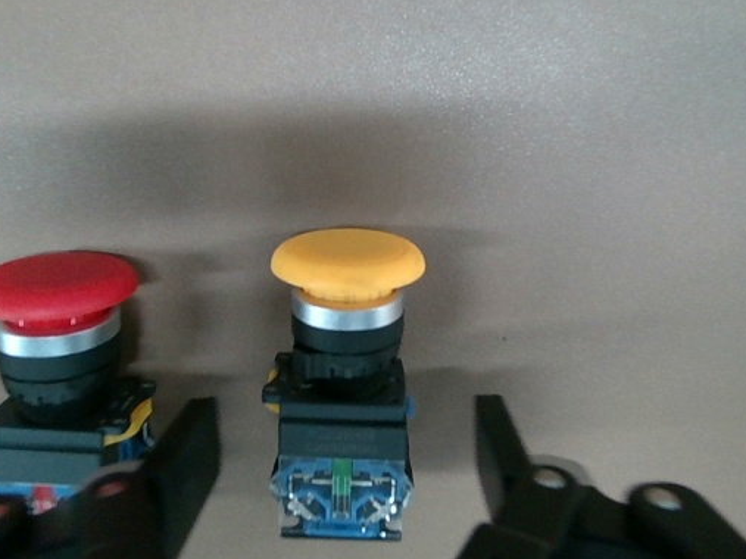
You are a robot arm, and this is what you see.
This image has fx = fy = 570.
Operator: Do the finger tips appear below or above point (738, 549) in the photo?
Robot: above
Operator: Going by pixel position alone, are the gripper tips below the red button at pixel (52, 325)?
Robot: yes
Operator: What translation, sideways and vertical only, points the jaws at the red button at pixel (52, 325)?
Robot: left by 7.4 cm, up by 3.2 cm
